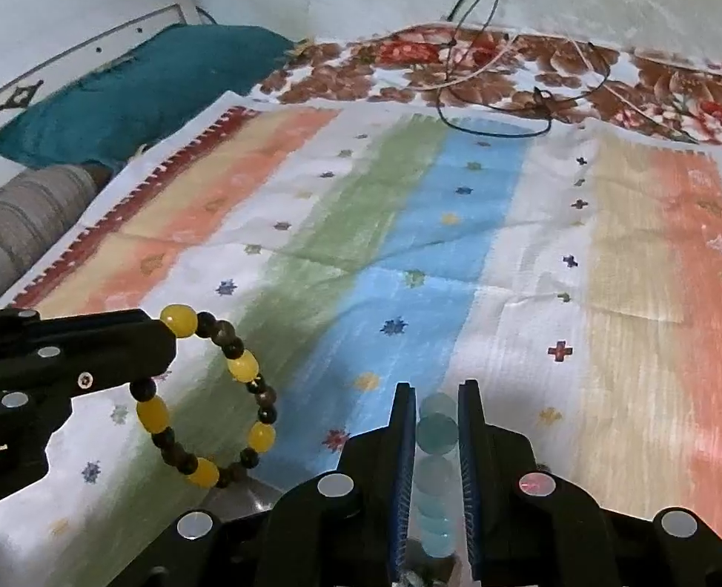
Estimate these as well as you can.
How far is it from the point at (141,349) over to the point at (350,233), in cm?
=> 38.2
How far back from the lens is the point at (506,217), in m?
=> 0.484
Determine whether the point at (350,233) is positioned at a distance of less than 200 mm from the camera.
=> no
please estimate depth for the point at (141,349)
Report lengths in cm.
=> 13.5
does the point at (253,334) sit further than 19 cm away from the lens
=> yes
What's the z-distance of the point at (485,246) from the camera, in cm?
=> 44.7
